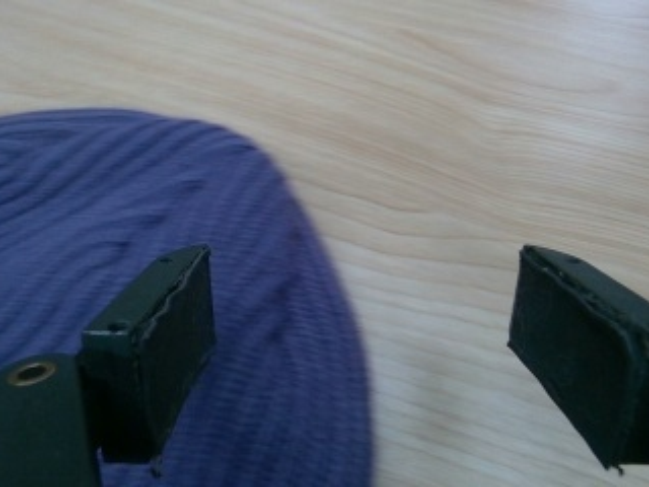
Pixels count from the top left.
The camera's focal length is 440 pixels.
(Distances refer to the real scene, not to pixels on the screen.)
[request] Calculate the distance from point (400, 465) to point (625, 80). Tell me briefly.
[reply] The estimated distance from point (625, 80) to point (400, 465) is 192 mm.
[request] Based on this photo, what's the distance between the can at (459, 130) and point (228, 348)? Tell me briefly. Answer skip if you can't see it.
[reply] skip
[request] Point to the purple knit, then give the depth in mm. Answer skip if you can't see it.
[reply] (82, 285), 124 mm
